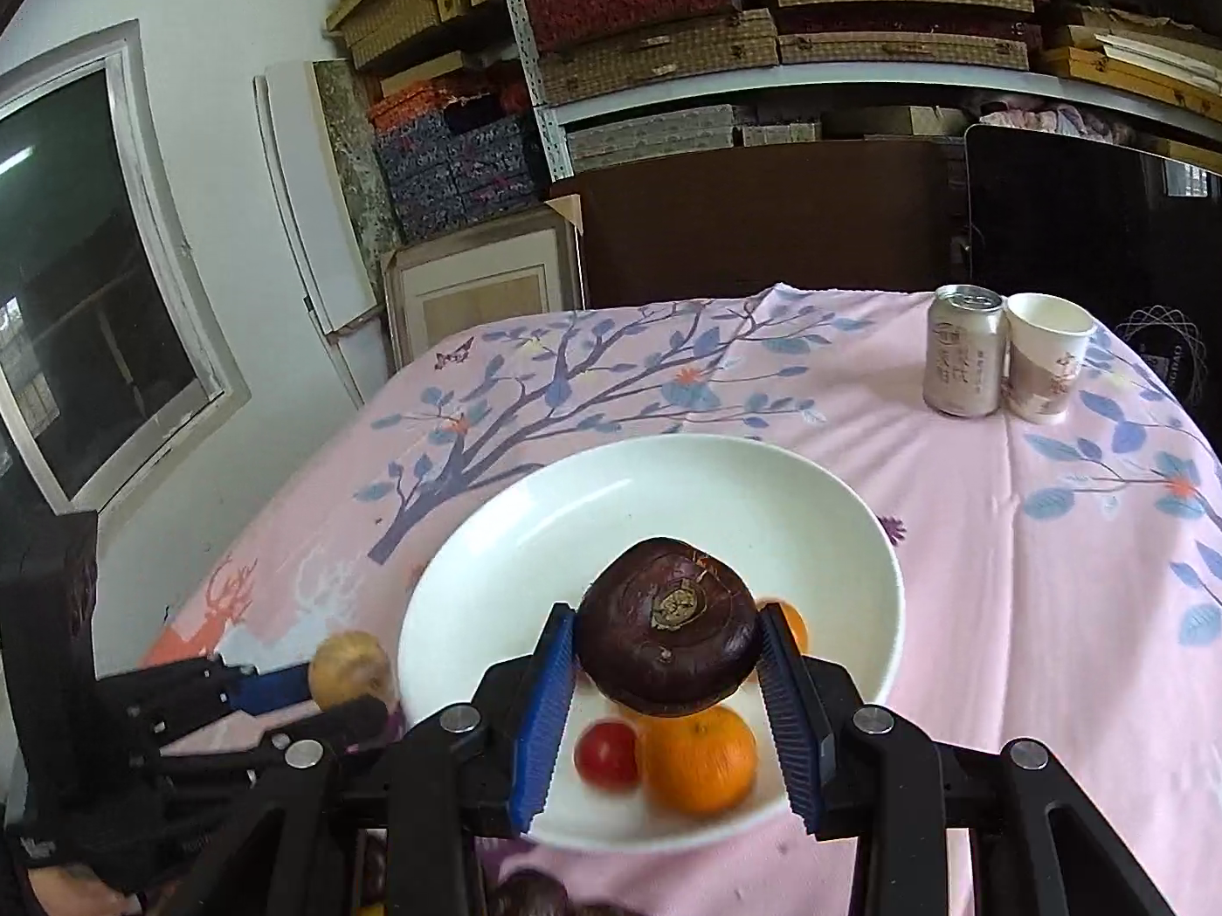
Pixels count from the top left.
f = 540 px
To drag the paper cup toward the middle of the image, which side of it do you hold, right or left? left
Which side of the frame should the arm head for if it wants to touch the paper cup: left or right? right
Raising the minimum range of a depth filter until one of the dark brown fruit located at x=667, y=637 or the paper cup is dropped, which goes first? the dark brown fruit
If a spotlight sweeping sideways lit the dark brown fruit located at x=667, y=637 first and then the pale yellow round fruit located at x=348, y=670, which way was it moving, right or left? left
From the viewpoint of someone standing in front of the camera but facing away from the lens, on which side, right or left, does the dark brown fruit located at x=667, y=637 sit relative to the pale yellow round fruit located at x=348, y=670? right
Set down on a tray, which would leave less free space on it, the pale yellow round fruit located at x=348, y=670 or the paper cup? the paper cup
